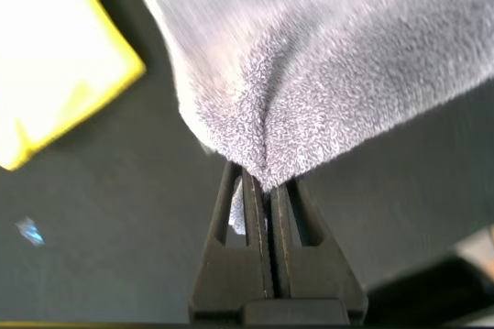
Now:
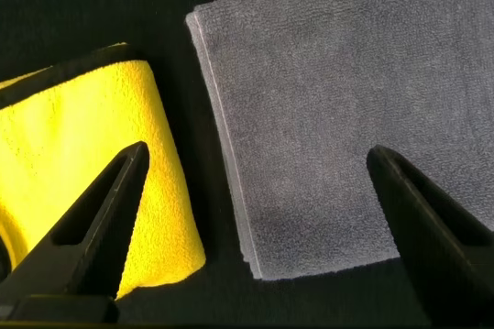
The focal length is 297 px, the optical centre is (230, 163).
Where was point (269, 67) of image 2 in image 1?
out of view
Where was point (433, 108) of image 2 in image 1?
out of view
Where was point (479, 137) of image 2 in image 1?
out of view
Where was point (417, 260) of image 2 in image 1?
on the gripper
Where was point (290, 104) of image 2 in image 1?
out of view
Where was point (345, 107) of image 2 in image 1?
out of view
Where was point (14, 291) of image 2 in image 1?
on the gripper
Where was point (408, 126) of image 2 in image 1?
out of view
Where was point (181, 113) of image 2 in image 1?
out of view
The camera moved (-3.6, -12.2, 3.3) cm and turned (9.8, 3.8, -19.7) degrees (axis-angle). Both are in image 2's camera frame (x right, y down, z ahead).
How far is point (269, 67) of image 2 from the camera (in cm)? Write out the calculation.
In image 1: out of view, so can't triangulate
Depth: about 18.7 cm
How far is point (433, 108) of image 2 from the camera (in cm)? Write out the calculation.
In image 1: out of view, so can't triangulate
Depth: about 18.0 cm
